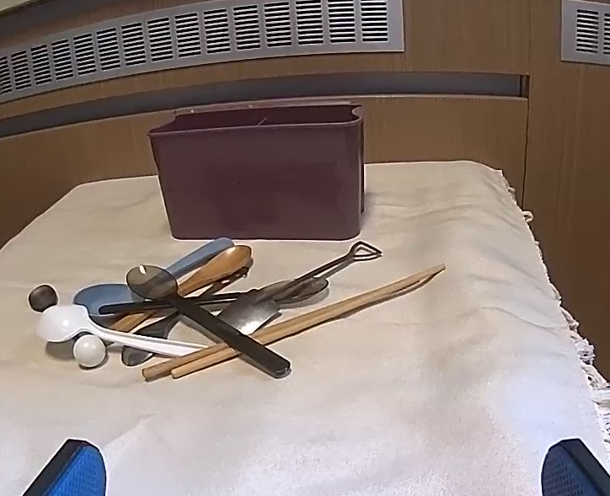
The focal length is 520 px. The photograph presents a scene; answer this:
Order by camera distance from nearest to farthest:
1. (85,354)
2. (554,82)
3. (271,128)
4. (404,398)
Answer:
(404,398), (85,354), (271,128), (554,82)

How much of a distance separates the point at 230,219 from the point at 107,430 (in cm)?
23.8

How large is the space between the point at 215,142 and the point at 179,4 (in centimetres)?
26.9

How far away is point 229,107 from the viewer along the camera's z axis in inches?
24.77

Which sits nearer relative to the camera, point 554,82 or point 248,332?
point 248,332

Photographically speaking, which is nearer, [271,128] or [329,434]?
[329,434]

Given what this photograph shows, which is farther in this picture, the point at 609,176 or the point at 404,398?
the point at 609,176

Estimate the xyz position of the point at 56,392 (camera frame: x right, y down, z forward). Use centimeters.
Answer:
(-16.1, 9.0, 29.9)

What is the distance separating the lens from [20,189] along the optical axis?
71.5 centimetres

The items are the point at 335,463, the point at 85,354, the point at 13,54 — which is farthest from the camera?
the point at 13,54

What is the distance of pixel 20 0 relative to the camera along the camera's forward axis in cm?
56.1

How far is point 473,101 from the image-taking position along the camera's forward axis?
58.2 cm

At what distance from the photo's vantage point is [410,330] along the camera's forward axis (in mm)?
327

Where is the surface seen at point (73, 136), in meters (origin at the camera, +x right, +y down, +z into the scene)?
(-0.323, -0.159, 0.667)

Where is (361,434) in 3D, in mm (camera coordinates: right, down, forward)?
(28, 95, 253)

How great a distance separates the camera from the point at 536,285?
1.188 feet

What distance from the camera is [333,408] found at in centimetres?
27.2

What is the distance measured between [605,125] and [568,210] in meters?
0.124

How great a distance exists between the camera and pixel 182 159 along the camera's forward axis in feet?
1.451

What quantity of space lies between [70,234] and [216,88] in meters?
0.250

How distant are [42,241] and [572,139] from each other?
63.7cm

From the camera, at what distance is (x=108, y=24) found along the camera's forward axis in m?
0.594

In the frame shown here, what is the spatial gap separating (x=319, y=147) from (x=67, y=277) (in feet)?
0.833
